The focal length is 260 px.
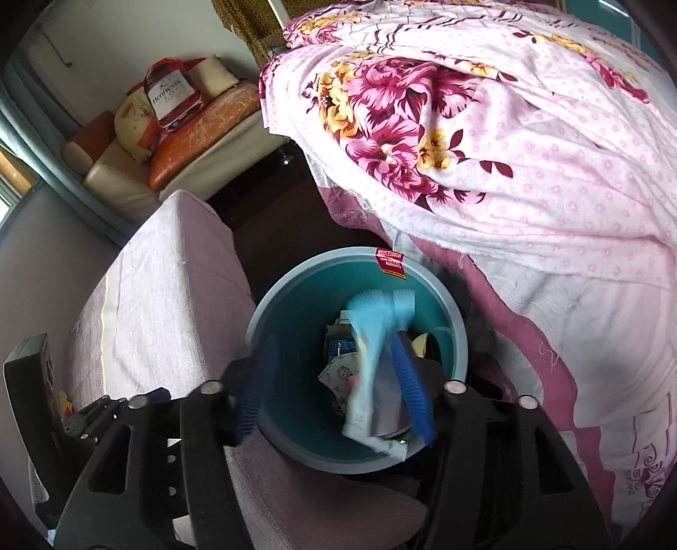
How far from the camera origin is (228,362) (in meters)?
0.251

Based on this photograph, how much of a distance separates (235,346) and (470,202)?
284mm

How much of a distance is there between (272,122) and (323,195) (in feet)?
0.712

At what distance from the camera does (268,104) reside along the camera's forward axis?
0.490 m

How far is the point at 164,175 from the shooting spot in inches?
34.64

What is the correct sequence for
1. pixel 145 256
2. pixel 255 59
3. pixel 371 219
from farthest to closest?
pixel 255 59, pixel 371 219, pixel 145 256

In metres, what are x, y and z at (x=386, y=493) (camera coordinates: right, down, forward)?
(0.062, 0.260, 0.222)

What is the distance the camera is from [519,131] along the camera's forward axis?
11.5 cm

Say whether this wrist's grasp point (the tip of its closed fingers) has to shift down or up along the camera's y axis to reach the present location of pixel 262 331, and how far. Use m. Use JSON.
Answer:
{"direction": "down", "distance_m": 0.031}

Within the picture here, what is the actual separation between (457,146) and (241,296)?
13.96 inches

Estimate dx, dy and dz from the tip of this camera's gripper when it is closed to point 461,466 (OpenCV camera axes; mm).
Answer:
(28, 8, -87)

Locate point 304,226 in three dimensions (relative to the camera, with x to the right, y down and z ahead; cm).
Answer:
(-11.7, -18.8, 102.2)

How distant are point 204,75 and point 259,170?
67.9 cm

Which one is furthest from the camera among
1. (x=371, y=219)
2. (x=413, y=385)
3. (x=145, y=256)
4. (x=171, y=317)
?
(x=371, y=219)

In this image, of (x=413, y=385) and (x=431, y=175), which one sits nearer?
(x=413, y=385)

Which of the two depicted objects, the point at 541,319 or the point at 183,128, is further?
the point at 183,128

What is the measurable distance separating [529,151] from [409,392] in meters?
0.151

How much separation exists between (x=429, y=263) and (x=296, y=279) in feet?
0.531

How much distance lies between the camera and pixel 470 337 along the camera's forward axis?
29.6 centimetres

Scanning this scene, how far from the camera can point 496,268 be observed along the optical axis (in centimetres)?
18.8

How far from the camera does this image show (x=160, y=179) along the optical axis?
0.883 meters

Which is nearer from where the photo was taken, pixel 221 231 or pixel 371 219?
pixel 221 231

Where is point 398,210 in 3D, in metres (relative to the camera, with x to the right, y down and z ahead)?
(0.065, -0.064, 0.256)

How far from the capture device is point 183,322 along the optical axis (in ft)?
0.838

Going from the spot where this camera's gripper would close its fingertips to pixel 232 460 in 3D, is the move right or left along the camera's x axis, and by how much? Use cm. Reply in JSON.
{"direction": "left", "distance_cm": 8.7}

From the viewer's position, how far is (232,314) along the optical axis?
1.082ft

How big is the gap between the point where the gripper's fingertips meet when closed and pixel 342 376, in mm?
215
